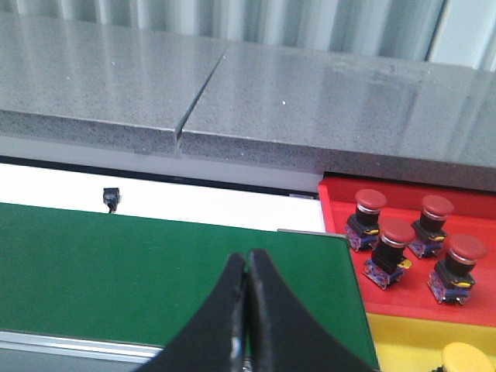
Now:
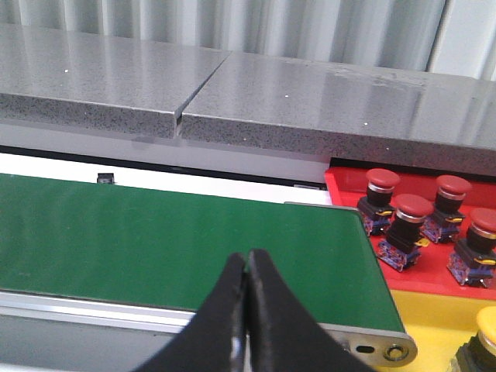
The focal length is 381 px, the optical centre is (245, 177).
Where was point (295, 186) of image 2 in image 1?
[291, 195]
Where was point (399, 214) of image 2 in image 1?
[383, 239]
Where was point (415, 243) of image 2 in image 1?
[398, 265]
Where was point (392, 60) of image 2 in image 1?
[393, 46]
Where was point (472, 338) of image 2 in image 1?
[438, 368]
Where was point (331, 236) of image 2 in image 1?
[319, 268]
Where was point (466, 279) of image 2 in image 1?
[444, 298]
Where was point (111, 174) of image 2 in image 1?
[117, 189]
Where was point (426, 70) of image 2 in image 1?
[426, 58]
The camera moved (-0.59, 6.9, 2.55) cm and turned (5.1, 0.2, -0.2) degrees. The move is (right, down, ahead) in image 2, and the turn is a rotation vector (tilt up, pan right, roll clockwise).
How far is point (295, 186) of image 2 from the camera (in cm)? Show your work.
Match in image 1: (291, 195)
Lens distortion: small
Without the rotation = (291, 195) rotated by (-5.1, -0.2, 0.2) degrees = (290, 229)
Shift in y = 229 - 186 = 43 px
Pixels from centre = 229 - 177 = 52 px
Depth = (focal length * move down - pixels from centre * move ahead) / shift = (381 * 6.9 - 52 * 2.55) / 43 = (2628.9 - 132.6) / 43 = 2496.3 / 43 = 58.1 cm
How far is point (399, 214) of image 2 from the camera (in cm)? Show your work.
Match in image 1: (383, 239)
Lens distortion: small
Without the rotation = (383, 239) rotated by (-5.1, -0.2, 0.2) degrees = (384, 275)
Shift in y = 275 - 214 = 61 px
Pixels from centre = 275 - 177 = 98 px
Depth = (focal length * move down - pixels from centre * move ahead) / shift = (381 * 6.9 - 98 * 2.55) / 61 = (2628.9 - 249.9) / 61 = 2379 / 61 = 39.0 cm
